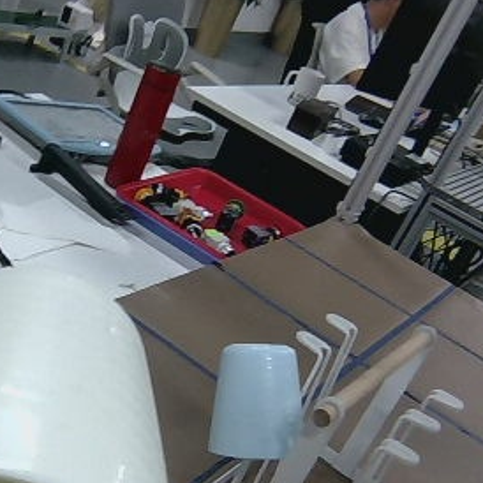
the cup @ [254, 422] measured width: 0.059 metres.
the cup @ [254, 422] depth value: 0.565 metres.
